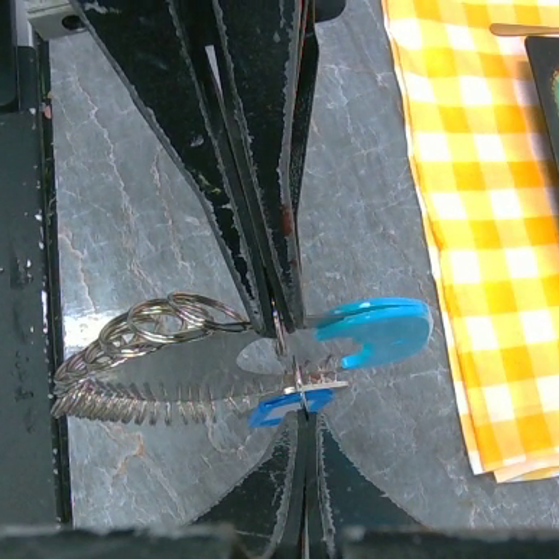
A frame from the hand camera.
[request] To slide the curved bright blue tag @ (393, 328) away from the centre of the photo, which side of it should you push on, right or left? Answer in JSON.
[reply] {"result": "left"}
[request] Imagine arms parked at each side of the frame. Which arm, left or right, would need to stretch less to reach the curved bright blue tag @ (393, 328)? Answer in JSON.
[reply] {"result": "right"}
